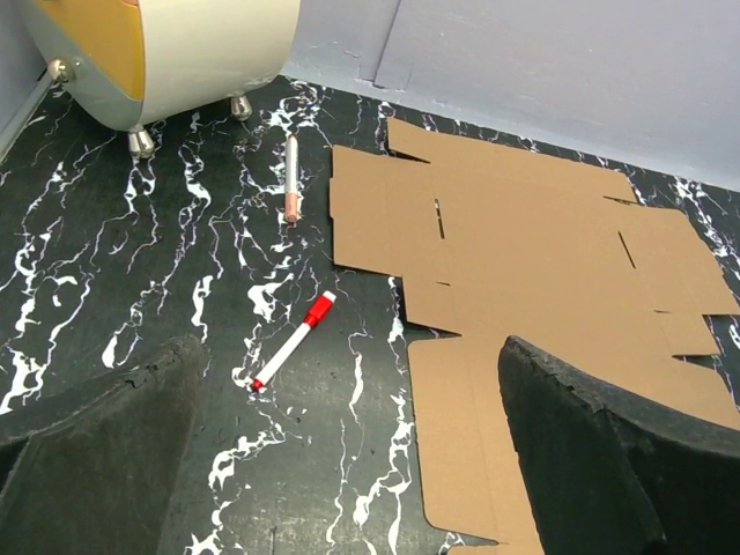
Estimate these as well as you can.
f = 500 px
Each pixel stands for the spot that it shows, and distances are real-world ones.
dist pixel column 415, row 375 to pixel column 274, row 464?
14.4 centimeters.
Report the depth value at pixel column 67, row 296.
39.5 centimeters.
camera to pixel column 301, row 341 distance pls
42.8 centimeters.
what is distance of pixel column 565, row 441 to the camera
10.3 centimeters.
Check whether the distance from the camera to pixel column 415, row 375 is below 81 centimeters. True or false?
True.
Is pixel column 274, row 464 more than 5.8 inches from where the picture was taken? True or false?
True.
